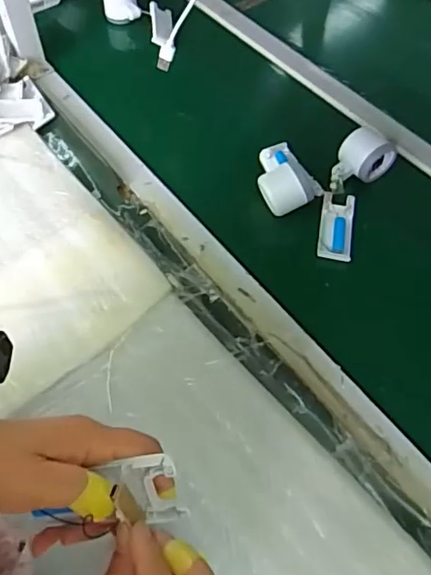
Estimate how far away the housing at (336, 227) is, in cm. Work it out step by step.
Edge pixels: (348, 194), (342, 262)
Real size ≈ 8.8 cm
Apparent size = √((348 - 342)² + (262 - 194)²) = 68 px
Focal length ≈ 520 px
Distance = focal length · real size / apparent size = 520 · 8.8 / 68 = 67.3 cm
